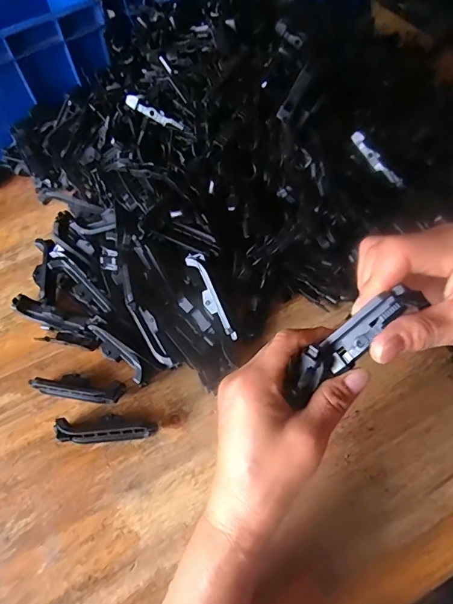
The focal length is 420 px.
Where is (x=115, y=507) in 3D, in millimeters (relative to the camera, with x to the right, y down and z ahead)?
(-79, 145, 294)

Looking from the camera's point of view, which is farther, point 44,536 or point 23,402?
point 23,402

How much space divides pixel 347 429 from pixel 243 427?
122mm

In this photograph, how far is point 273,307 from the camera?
1.178 ft

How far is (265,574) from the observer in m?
0.262

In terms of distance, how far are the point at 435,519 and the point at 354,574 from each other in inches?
2.57

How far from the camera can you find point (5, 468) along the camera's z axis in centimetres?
30.9

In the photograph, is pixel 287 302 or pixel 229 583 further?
pixel 287 302

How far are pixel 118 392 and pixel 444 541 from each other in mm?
246

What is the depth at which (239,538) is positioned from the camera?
0.695 feet

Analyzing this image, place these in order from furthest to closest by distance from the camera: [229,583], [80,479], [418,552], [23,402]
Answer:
[23,402]
[80,479]
[418,552]
[229,583]

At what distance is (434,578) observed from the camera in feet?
0.851

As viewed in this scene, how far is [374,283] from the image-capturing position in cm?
22.3

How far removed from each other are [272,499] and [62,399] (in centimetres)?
19.6

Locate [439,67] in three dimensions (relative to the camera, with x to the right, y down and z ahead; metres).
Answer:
(0.256, -0.281, 0.499)

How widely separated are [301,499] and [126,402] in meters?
0.148

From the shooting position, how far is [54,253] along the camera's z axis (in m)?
0.379

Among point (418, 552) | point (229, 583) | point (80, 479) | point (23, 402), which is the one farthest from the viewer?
point (23, 402)

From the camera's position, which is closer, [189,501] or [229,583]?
[229,583]

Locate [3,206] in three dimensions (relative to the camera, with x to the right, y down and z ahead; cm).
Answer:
(-23.5, -10.1, 43.9)

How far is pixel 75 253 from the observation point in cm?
37.9

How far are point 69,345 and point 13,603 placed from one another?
17.9 cm

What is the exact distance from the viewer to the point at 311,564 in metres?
0.267
